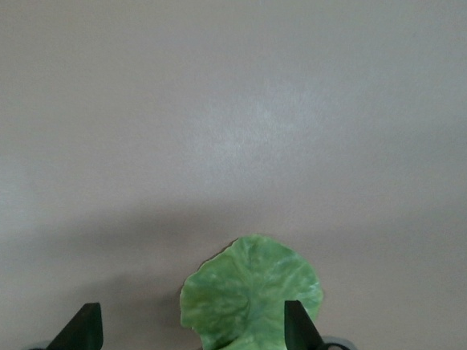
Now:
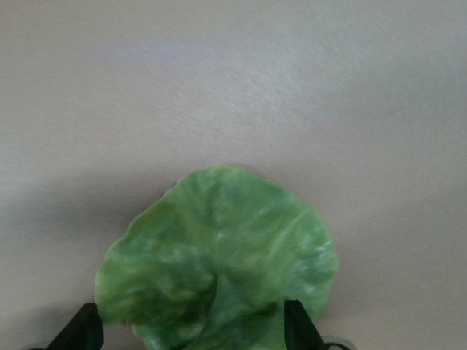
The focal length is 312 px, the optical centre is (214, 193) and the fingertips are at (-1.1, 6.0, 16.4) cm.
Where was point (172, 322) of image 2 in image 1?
[221, 326]
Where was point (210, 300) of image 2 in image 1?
[245, 314]
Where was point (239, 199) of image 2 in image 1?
[266, 255]
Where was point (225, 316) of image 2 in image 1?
[254, 324]
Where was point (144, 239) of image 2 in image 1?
[209, 274]
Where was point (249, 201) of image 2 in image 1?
[272, 256]
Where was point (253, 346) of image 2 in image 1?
[270, 344]
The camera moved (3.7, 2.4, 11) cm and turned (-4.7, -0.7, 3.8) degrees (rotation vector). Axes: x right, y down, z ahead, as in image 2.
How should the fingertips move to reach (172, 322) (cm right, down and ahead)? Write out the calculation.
In image 1: (221, 326)
Lens distortion: small
Without the rotation = (221, 326) rotated by (4.7, 0.7, -3.8) degrees = (232, 296)
Disparity in x = 232 - 172 = 60 px
Pixels from centre = 232 - 214 = 18 px
Depth = (focal length * move right - pixels from centre * move ahead) / disparity = (312 * 3.7 - 18 * 11) / 60 = (1154.4 - 198) / 60 = 956.4 / 60 = 15.9 cm
Right of the camera = (x - centre x) * depth / focal length = (172 - 214) * 15.9 / 312 = -2.1 cm
Down from the camera = (y - centre y) * depth / focal length = (322 - 193) * 15.9 / 312 = 6.6 cm
Offset = (right, down, depth) - fingertips = (-2.1, 6.6, 15.9) - (-1.1, 6.0, 16.4) = (-1.0, 0.6, -0.5) cm
Between the fingers? yes
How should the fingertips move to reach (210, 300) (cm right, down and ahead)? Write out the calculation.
In image 1: (245, 314)
Lens distortion: small
Without the rotation = (245, 314) rotated by (4.7, 0.7, -3.8) degrees = (255, 283)
Disparity in x = 255 - 210 = 45 px
Pixels from centre = 255 - 214 = 41 px
Depth = (focal length * move right - pixels from centre * move ahead) / disparity = (312 * 3.7 - 41 * 11) / 45 = (1154.4 - 451) / 45 = 703.4 / 45 = 15.6 cm
Right of the camera = (x - centre x) * depth / focal length = (210 - 214) * 15.6 / 312 = -0.2 cm
Down from the camera = (y - centre y) * depth / focal length = (300 - 193) * 15.6 / 312 = 5.4 cm
Offset = (right, down, depth) - fingertips = (-0.2, 5.4, 15.6) - (-1.1, 6.0, 16.4) = (0.9, -0.6, -0.8) cm
Between the fingers? yes
